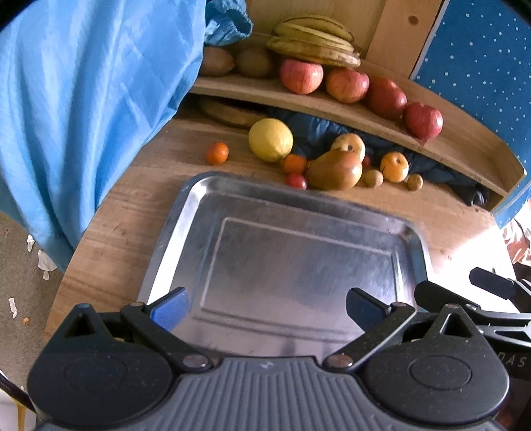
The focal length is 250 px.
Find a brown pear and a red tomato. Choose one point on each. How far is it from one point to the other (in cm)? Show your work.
Brown pear: at (334, 171), depth ≈ 27.6 cm
Red tomato: at (296, 181), depth ≈ 28.2 cm
Gap in the image plane ≈ 4.7 cm
Depth gap = 28.2 - 27.6 = 0.6 cm
Total distance = √(gap in the image plane² + depth gap²) = √(4.7² + 0.6²) = 4.7 cm
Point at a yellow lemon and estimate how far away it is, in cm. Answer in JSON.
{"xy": [270, 140], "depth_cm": 28.3}
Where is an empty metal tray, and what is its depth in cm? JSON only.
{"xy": [206, 199], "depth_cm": 26.2}
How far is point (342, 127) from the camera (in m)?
0.32
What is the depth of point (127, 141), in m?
0.24
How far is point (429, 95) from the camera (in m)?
0.32
